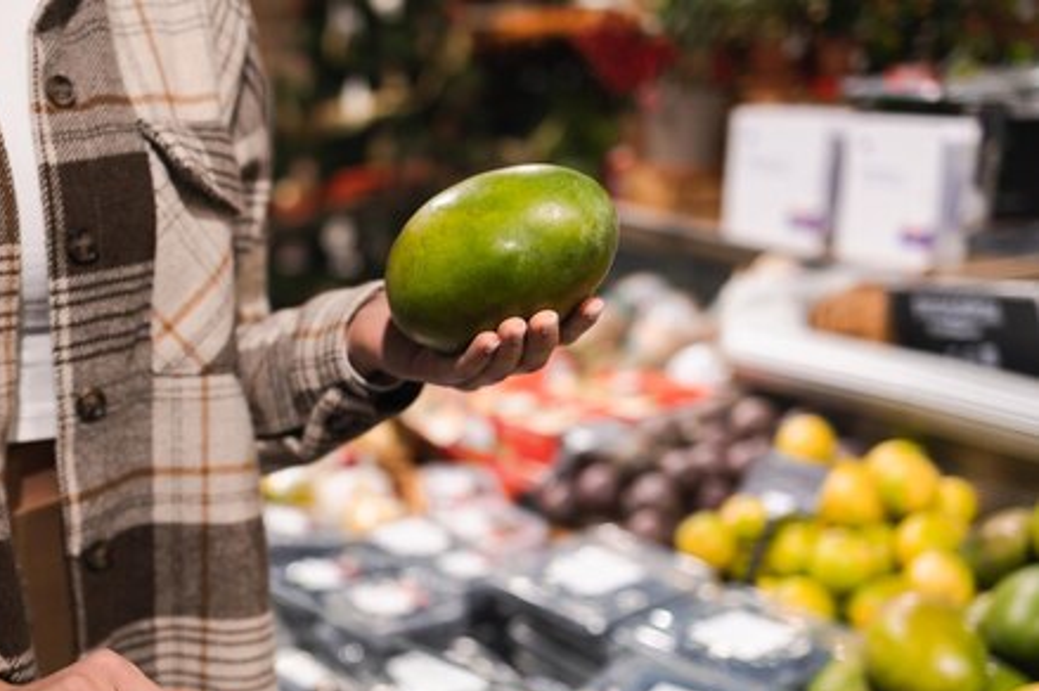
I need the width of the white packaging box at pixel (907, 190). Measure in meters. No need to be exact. ~0.17 meters
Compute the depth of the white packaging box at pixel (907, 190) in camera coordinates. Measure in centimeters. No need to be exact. ~226 centimeters
